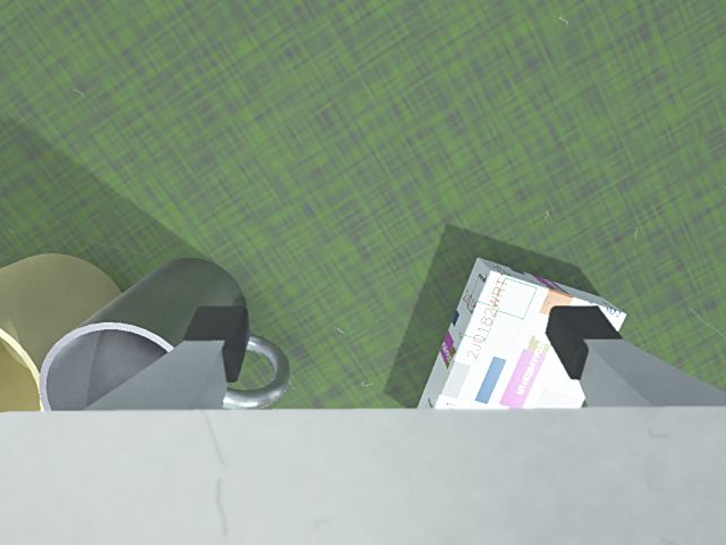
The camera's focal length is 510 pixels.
less depth (the box @ (506, 344) vs the mug @ (155, 319)) ... mug
sensor-to-point (118, 316) distance (metres) ... 0.22
depth of point (473, 99) (metres) ... 0.30
Euclidean the mug @ (155, 319)–point (473, 99) (metres) ... 0.21
viewer distance to point (495, 60) (metres) ... 0.29
point (169, 343) camera range (metres) ... 0.22
sensor-to-point (380, 2) distance (metres) ... 0.28
measured depth of point (329, 378) (metres) ... 0.34
